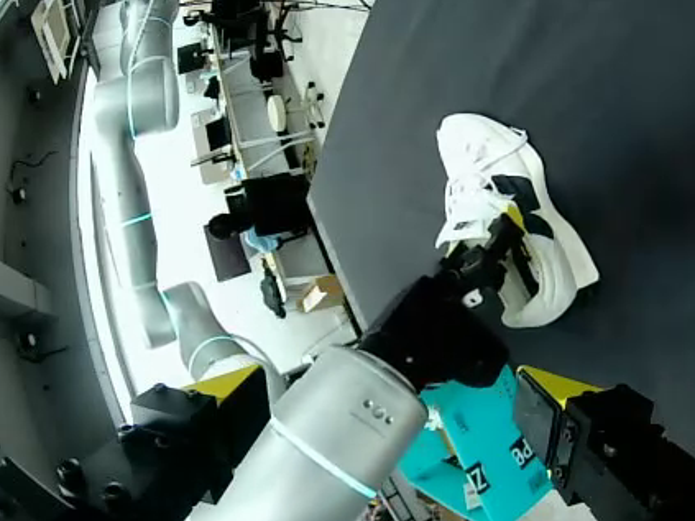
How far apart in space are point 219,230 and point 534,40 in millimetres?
2295

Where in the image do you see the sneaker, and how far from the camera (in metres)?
(480,160), 0.369 metres

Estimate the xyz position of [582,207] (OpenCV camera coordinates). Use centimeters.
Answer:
(25.9, -5.6, 31.8)

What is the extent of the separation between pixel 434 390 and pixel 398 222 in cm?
34.6

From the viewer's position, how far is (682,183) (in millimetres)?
197

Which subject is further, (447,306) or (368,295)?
(368,295)

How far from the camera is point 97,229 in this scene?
315.5cm

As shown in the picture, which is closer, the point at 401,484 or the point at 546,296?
the point at 546,296

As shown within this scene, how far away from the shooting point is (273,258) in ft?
9.504

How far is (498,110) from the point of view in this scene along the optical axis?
381 millimetres

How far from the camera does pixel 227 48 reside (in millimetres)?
2680

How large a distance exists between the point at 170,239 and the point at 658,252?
379.8 cm

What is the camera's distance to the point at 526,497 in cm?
44.3

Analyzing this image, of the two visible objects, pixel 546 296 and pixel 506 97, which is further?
pixel 506 97

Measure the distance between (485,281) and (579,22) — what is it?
0.945ft

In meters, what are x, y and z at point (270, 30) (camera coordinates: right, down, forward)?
(-0.927, -2.473, 3.127)

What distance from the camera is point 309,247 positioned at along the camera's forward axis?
3.688m

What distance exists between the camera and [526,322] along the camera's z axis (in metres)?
0.332
